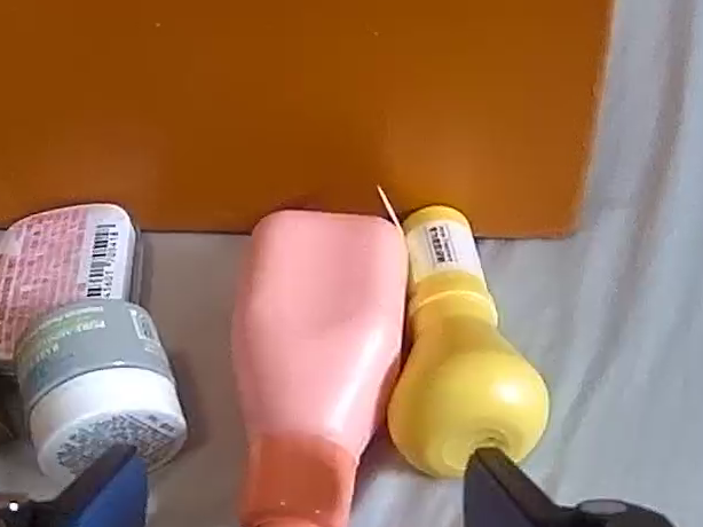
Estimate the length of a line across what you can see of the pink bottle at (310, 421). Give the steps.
Physical span ≈ 3.1 cm
Edges: (242, 415), (376, 427)
Span in pixels = √((376 - 242)² + (427 - 415)²) = 135 px
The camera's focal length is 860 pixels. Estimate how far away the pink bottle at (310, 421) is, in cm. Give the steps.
Distance from the camera = focal length · physical span / span in pixels = 860 · 3.1 / 135 = 19.7 cm
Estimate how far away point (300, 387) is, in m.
0.193
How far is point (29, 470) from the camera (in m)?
0.224
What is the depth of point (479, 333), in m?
0.202
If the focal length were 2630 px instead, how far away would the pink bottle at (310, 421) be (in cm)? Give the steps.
Distance from the camera = focal length · physical span / span in pixels = 2630 · 3.1 / 135 = 60.4 cm
